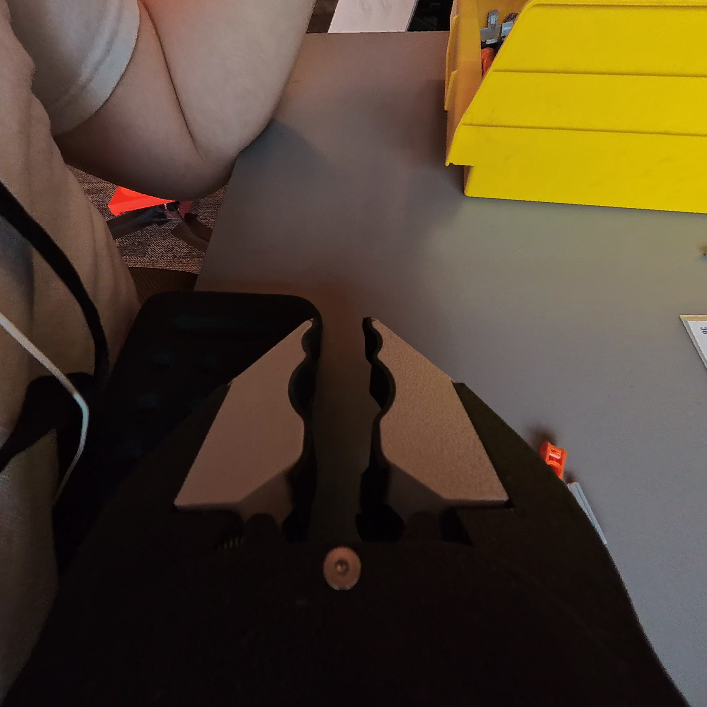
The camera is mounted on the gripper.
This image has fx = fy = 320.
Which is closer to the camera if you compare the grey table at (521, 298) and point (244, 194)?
The grey table at (521, 298)
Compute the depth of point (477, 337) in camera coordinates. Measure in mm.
176mm
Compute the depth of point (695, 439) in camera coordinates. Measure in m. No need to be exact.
0.15m
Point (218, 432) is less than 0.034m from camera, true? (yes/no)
No
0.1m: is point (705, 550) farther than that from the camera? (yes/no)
Yes
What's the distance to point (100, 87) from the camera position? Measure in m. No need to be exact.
0.18m
